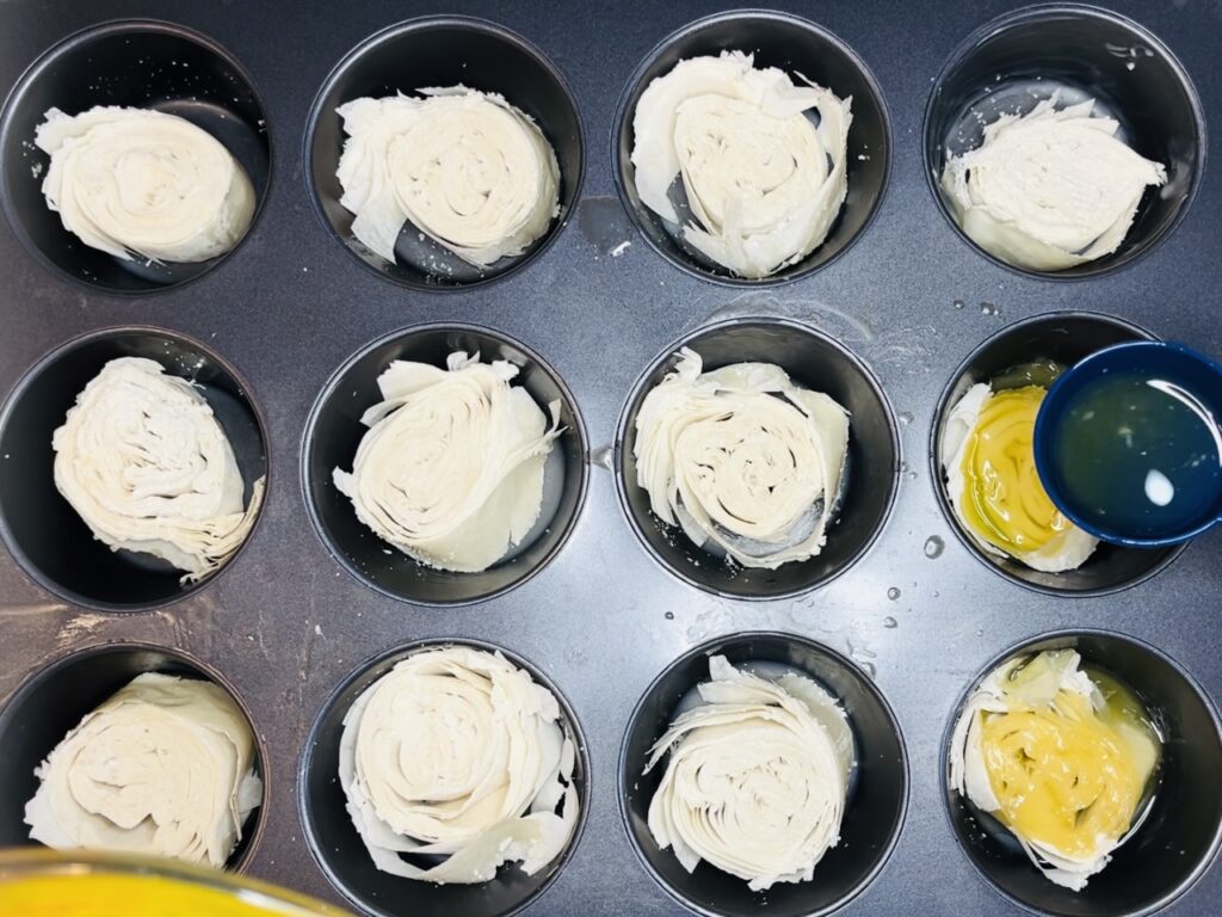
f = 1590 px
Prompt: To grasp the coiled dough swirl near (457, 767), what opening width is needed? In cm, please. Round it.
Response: Around 6 cm.

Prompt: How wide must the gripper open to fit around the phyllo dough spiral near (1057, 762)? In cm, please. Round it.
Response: Around 6 cm.

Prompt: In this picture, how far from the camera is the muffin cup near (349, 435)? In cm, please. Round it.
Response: Around 43 cm.

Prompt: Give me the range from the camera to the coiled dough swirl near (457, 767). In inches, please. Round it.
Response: Around 16 in.

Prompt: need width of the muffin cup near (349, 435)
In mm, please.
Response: Around 74 mm.

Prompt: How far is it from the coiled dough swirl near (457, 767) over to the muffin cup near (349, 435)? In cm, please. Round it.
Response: Around 9 cm.

